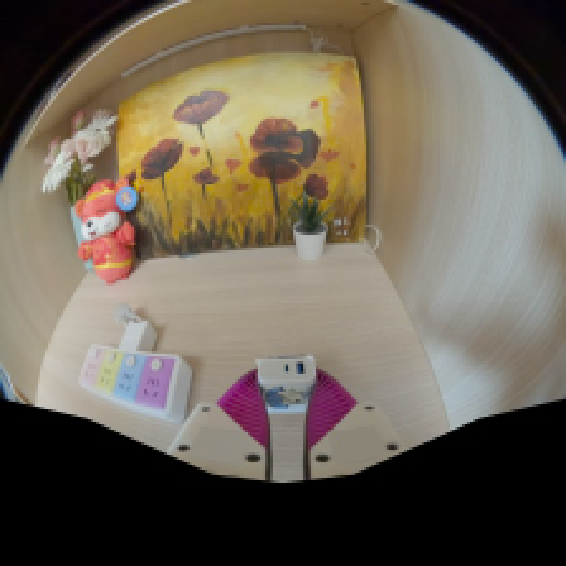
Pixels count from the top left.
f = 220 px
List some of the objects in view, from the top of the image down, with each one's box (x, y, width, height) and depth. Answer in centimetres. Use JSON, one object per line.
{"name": "yellow flower painting", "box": [116, 53, 250, 205], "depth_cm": 33.1}
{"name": "small potted plant", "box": [288, 174, 43, 86], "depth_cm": 35.9}
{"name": "red plush bear", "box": [76, 179, 58, 104], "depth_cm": 33.5}
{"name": "colorful power strip", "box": [78, 344, 114, 78], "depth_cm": 18.8}

